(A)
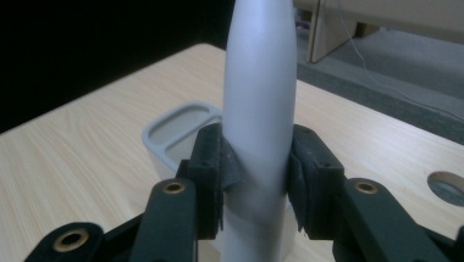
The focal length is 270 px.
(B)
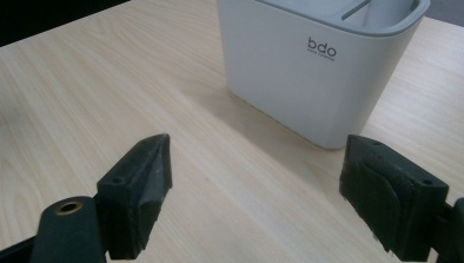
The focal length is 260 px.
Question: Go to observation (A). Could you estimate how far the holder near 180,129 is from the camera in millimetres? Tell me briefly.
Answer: About 269 mm.

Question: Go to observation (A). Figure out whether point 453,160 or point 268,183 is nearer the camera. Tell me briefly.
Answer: That would be point 268,183.

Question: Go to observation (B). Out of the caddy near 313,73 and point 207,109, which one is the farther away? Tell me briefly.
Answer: The farther one is point 207,109.

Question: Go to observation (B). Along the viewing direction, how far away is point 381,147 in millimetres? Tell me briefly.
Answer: Looks like 82 mm.

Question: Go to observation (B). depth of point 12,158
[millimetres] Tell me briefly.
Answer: Somewhere near 239 mm.

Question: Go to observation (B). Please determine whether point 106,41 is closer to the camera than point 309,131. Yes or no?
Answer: No.

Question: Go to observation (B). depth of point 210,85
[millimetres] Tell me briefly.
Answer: Maybe 296 mm.

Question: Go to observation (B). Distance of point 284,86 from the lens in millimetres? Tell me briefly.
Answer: The camera is 210 mm from point 284,86.

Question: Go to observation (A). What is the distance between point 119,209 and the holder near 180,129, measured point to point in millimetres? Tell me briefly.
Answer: About 134 mm, straight-line.

